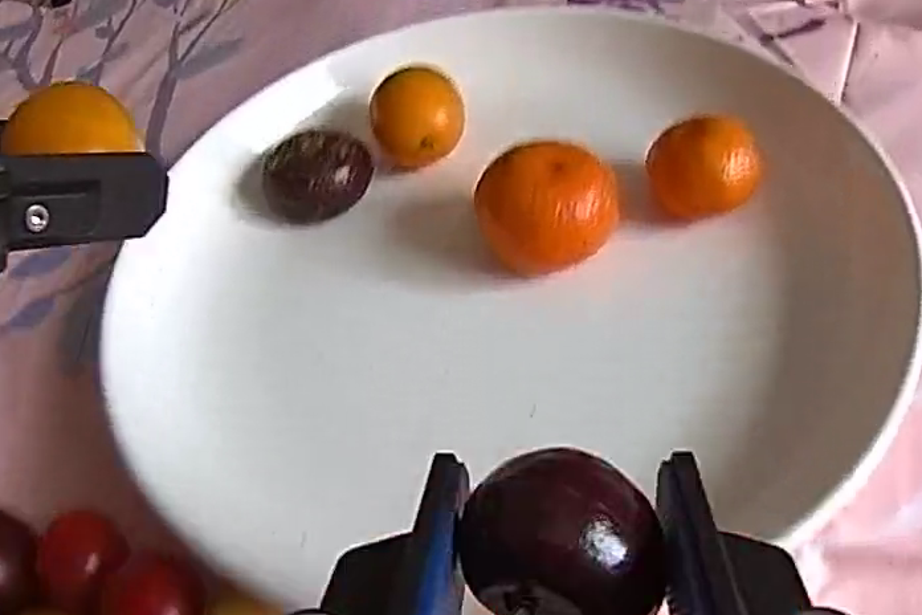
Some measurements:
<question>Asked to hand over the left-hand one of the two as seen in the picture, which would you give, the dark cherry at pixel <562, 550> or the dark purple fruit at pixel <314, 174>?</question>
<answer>The dark purple fruit.</answer>
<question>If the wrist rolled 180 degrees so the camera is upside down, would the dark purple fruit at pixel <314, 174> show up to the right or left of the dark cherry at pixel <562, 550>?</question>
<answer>Right.</answer>
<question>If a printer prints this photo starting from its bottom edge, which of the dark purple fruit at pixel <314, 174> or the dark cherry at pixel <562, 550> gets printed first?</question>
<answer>The dark cherry.</answer>
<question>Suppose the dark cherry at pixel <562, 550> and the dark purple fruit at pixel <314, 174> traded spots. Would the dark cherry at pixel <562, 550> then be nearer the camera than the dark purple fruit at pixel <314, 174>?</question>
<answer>No.</answer>
